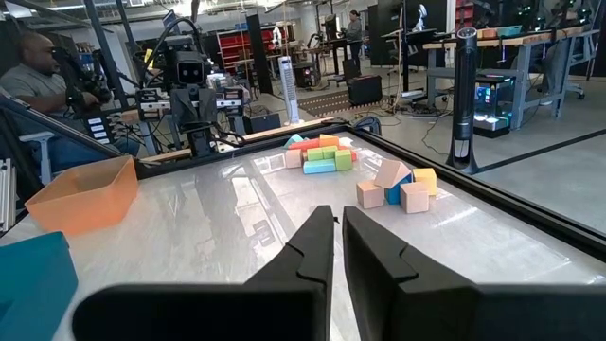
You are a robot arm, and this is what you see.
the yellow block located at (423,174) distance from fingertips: 0.374 m.
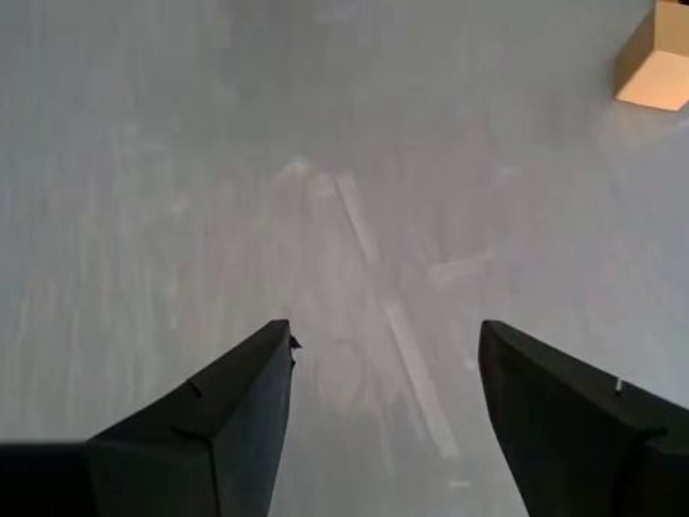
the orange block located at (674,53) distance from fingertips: 0.199 m.
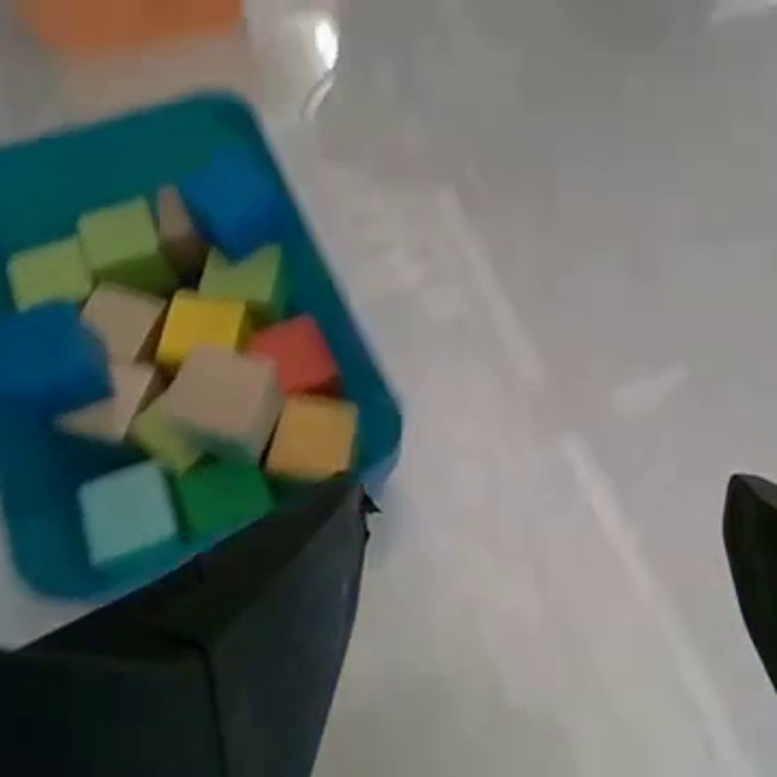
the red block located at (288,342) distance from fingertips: 0.199 m.
